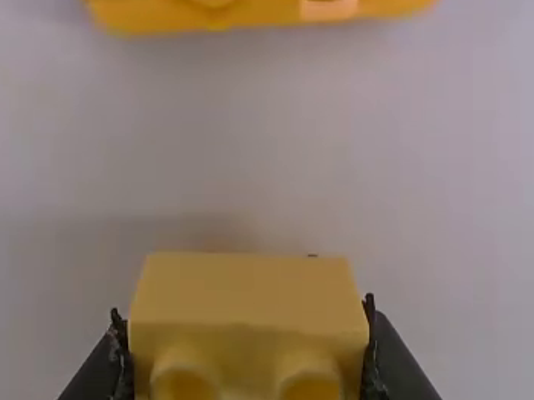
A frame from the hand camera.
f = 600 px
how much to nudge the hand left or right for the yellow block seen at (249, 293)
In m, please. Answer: About 0.004 metres to the right, I think.
